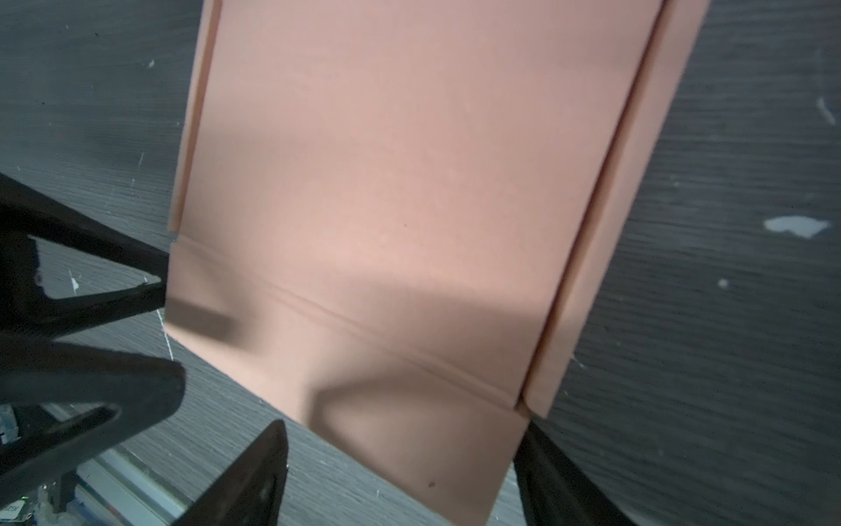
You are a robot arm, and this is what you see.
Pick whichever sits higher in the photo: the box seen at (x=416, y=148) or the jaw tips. The box seen at (x=416, y=148)
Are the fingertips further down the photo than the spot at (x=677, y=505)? No
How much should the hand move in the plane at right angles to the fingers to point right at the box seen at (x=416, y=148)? Right 0.6cm, up 7.7cm
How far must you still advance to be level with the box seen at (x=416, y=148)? Approximately 2.9cm
